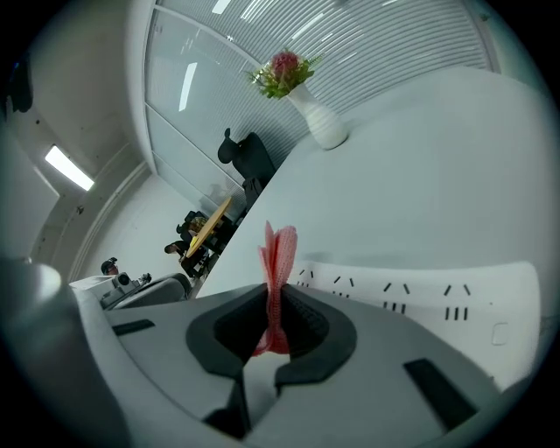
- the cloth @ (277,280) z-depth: 95 millimeters
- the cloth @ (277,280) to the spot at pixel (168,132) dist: 2171 millimeters
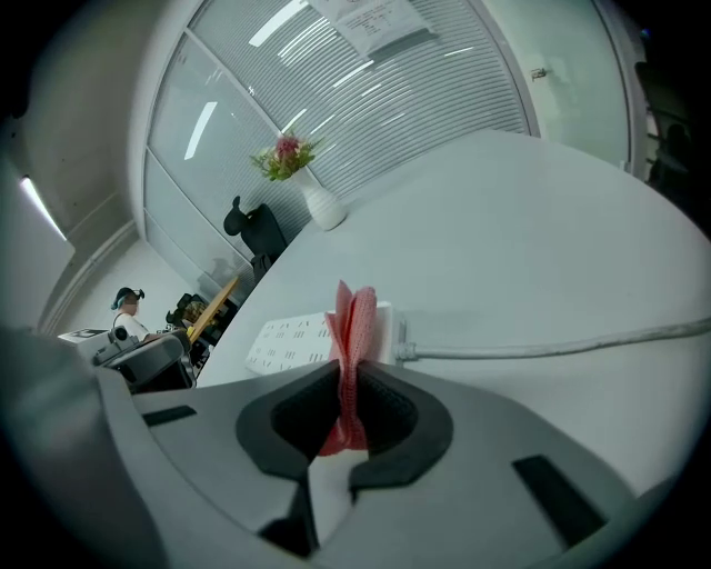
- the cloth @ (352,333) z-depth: 99 millimeters
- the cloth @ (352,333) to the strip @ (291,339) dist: 122 millimeters
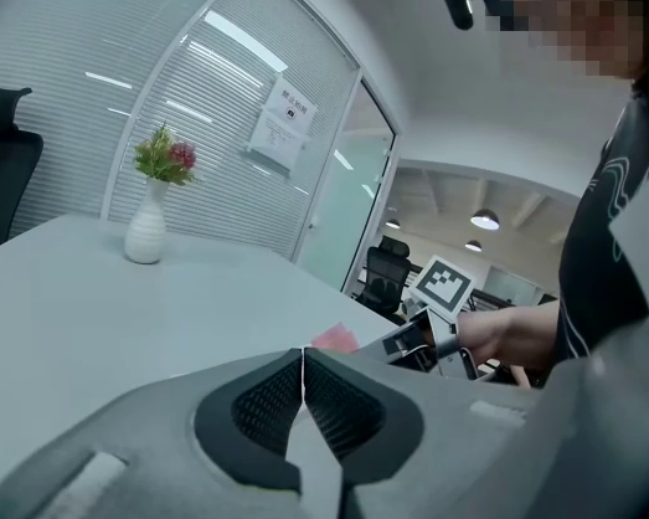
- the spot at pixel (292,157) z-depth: 1094 millimeters
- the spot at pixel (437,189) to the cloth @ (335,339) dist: 4783 millimeters
